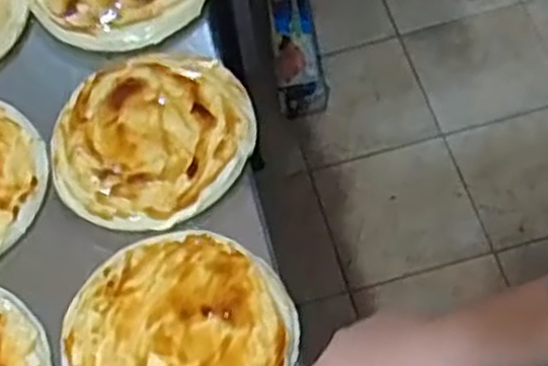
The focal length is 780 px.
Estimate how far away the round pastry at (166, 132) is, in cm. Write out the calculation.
Endpoints: (50, 143), (256, 143)
True size ~ 20.1 cm
Apparent size = 256 - 50 = 206 px
Distance = focal length * true size / apparent size = 780 * 20.1 / 206 = 76.1 cm
